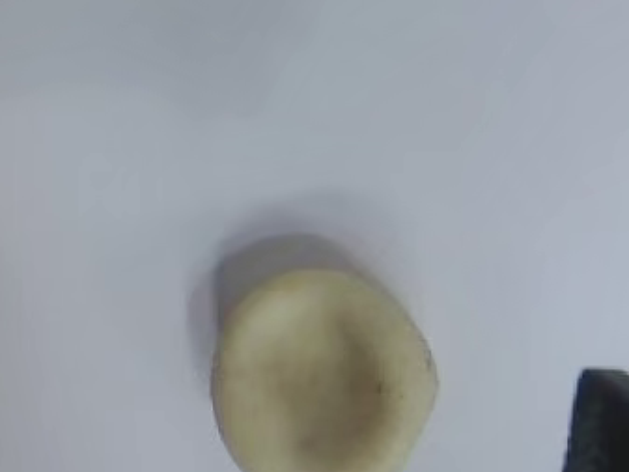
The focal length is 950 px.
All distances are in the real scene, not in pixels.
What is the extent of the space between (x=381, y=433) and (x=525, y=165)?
78 mm

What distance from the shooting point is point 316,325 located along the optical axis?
235mm

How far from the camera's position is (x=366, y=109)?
0.805 ft

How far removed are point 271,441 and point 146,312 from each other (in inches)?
2.14

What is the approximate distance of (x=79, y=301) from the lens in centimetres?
25.9

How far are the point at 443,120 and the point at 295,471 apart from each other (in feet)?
0.31

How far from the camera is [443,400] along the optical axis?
26.2 cm

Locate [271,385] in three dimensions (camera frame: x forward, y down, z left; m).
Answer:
(0.233, 0.036, 0.010)

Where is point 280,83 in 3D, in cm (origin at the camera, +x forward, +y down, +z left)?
(24.5, -3.9, 0.8)

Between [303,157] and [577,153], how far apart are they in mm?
69

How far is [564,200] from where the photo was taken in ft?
0.82

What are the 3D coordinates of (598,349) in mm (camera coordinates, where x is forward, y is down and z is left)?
(257, 29, -73)

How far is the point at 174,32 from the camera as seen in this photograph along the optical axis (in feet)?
0.80

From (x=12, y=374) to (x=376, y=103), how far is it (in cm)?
12.6

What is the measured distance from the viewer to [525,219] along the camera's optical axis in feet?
0.82

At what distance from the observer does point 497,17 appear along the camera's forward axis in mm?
240

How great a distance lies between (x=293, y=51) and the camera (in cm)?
24.3

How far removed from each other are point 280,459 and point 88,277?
0.242 feet
